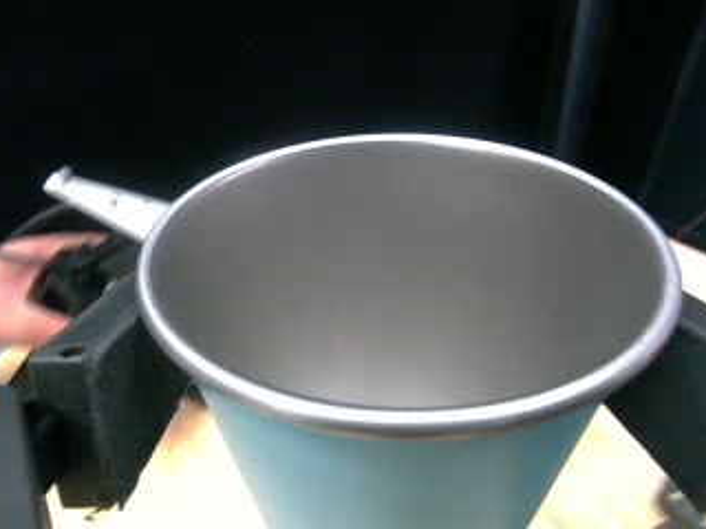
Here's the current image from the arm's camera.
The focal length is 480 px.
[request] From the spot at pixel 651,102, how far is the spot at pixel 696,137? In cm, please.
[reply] 13.8 centimetres
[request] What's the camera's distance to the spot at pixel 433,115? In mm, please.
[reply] 1254 millimetres
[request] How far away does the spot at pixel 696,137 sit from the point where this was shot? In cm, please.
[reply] 123.0 centimetres
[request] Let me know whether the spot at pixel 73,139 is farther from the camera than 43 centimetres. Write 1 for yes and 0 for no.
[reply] 1
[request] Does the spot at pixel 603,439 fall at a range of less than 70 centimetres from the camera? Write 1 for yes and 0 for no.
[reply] 1
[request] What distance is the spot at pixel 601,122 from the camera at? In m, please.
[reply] 1.360 metres
